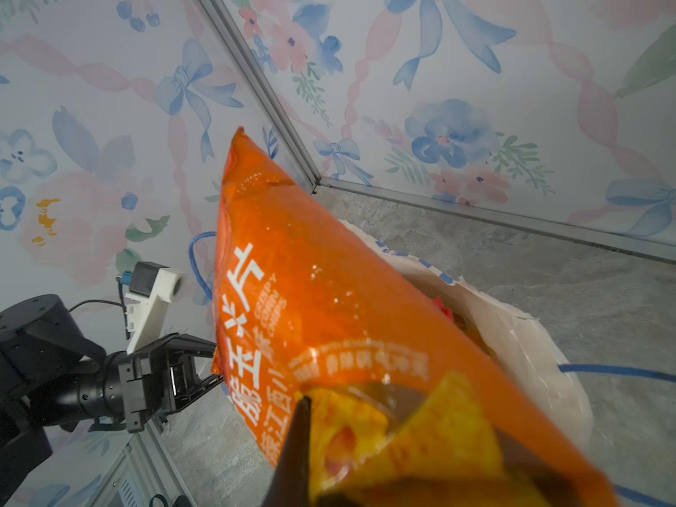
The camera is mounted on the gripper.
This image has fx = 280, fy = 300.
<question>Is it the spot at pixel (495, 165) or the spot at pixel (472, 51) that's closer to the camera?</question>
<answer>The spot at pixel (472, 51)</answer>
<question>Give an estimate of the distance between the spot at pixel (121, 357) and the spot at pixel (472, 51). Answer in cm.</question>
<answer>54.4 cm</answer>
<question>Can you tell me which is farther away, the spot at pixel (121, 357) or the spot at pixel (600, 34)?</question>
<answer>The spot at pixel (600, 34)</answer>
<question>In this picture, how far from the camera is the spot at pixel (31, 264)? Answer in cm.</question>
<answer>41.4 cm</answer>
<question>For the log: distance between the spot at pixel (507, 142) and the spot at pixel (600, 34)? Answer in cm.</question>
<answer>15.6 cm</answer>
<question>distance camera the spot at pixel (266, 77)
Answer in cm.</question>
<answer>63.4 cm</answer>
<question>Find the distance between the spot at pixel (507, 142) and the camera. Answer in cm.</question>
<answer>46.8 cm</answer>
<question>Say how far the spot at pixel (266, 77) is from the spot at pixel (495, 165). Answer in cm.</question>
<answer>50.7 cm</answer>
